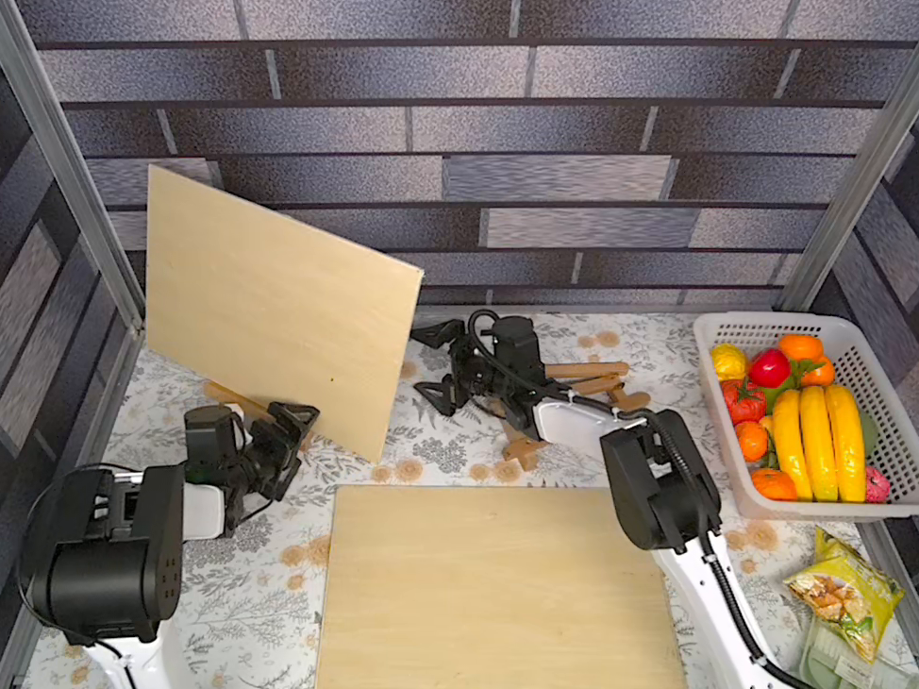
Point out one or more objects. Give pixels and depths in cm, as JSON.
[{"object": "yellow toy banana bunch", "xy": [818, 431], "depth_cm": 95.4}, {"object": "small orange toy fruit", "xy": [753, 437], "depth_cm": 99.5}, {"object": "white plastic basket", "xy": [810, 428], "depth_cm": 96.3}, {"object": "yellow snack bag", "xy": [842, 586], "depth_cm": 85.6}, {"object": "orange toy fruit top", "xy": [801, 347], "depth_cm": 105.0}, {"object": "yellow toy lemon", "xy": [730, 364], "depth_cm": 106.5}]
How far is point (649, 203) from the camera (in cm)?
110.9
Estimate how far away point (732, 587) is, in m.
0.687
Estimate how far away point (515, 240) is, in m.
1.167
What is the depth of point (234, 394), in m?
1.049
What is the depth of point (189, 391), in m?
1.125
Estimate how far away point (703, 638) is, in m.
0.709
